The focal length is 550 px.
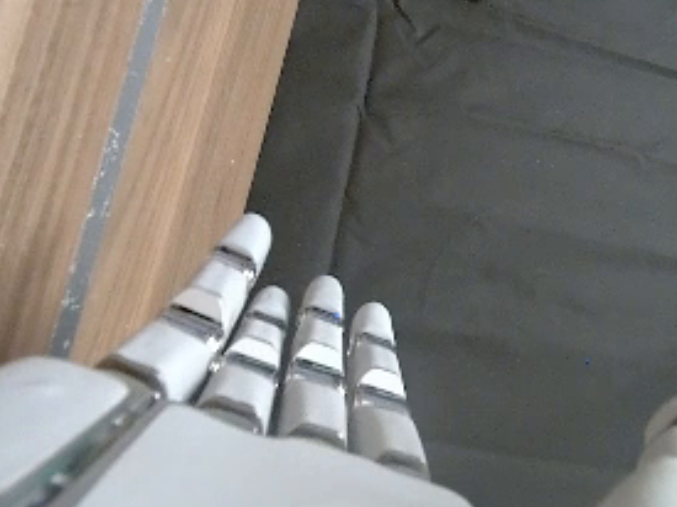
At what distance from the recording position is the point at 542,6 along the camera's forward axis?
0.553 m

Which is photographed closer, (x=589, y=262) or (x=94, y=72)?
(x=94, y=72)

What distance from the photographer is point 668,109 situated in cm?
54.4

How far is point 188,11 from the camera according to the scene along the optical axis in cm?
29.7

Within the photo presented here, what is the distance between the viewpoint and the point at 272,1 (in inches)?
17.69

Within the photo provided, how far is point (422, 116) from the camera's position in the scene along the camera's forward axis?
53.7 cm

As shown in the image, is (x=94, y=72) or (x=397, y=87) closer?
(x=94, y=72)

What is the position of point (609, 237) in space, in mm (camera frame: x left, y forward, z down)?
(-272, 527, -14)

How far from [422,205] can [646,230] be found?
0.230m

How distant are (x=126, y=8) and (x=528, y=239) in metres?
0.402

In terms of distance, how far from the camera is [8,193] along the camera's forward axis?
0.189 m

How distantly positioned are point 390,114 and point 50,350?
382 millimetres

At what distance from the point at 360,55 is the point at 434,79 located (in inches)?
2.92

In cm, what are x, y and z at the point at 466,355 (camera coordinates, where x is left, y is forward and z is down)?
(-12.5, 51.2, 9.2)

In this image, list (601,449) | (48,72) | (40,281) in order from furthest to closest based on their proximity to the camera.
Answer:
(601,449)
(40,281)
(48,72)

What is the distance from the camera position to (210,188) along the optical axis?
398mm

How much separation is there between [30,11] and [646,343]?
0.543 m

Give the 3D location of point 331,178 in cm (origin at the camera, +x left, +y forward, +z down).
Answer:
(0.5, 52.8, -6.4)

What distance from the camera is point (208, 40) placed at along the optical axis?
0.335 metres

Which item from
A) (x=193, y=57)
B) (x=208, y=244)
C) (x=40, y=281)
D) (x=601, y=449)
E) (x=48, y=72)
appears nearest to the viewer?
(x=48, y=72)

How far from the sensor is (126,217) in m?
0.278

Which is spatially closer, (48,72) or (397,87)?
(48,72)

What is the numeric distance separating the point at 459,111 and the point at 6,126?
0.429 metres
